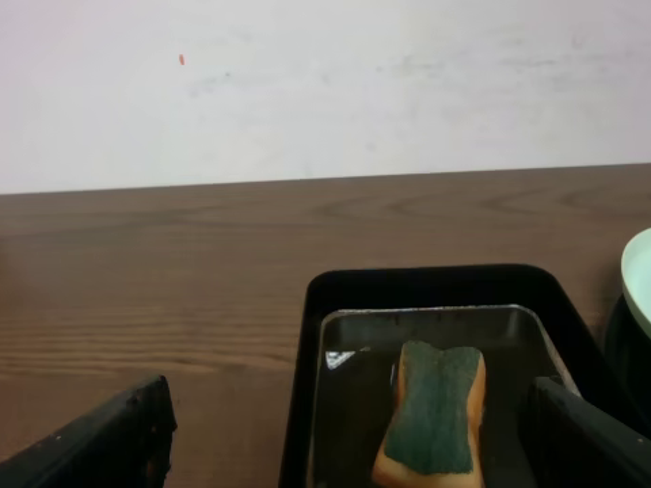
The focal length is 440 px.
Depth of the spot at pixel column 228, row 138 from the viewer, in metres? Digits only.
0.584
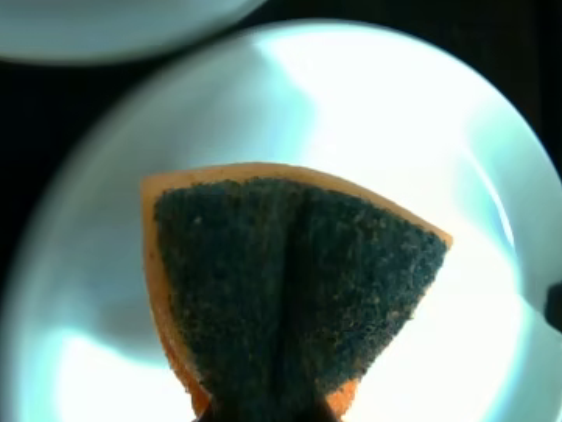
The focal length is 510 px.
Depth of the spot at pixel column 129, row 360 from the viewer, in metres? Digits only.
0.144
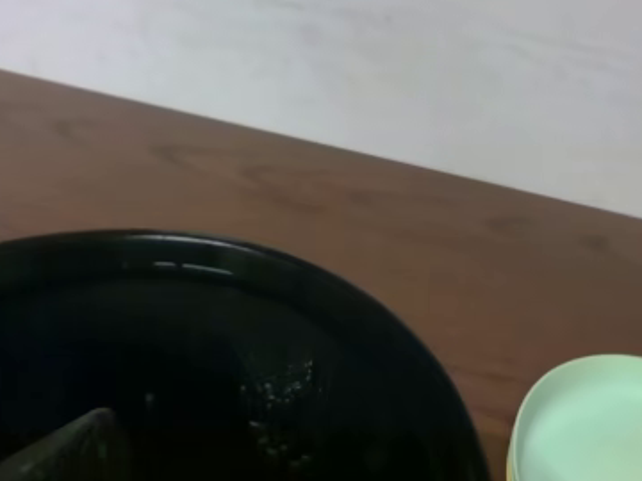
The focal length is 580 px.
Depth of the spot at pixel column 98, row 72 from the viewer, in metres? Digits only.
0.680
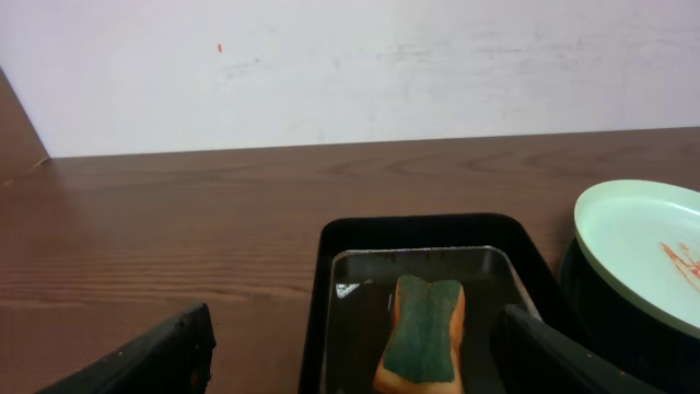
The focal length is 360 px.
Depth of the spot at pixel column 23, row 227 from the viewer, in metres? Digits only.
0.434
